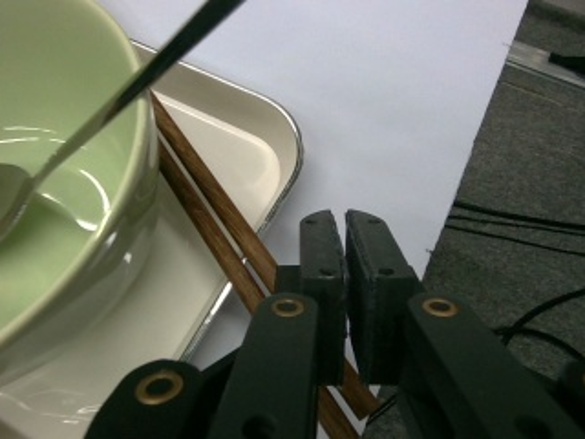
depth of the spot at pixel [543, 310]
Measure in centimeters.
approx. 76.6 cm
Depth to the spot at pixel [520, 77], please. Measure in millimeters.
approx. 1019 mm
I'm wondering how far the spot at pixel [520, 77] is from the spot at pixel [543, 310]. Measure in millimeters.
approx. 615 mm
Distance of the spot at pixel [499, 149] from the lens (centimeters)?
approx. 92.5 cm
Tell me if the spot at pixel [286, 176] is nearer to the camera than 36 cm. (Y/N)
Y
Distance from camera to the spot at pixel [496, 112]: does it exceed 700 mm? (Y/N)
Y
